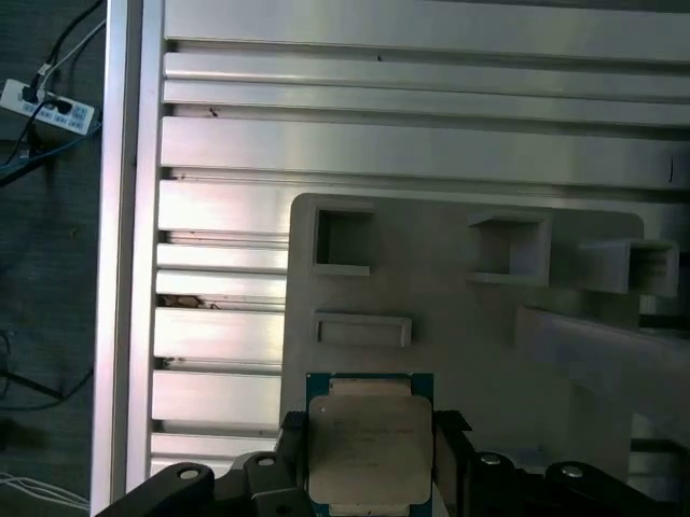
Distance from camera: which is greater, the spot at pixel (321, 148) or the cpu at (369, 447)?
The spot at pixel (321, 148)
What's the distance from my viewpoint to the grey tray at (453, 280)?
26cm
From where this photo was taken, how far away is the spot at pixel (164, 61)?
26cm
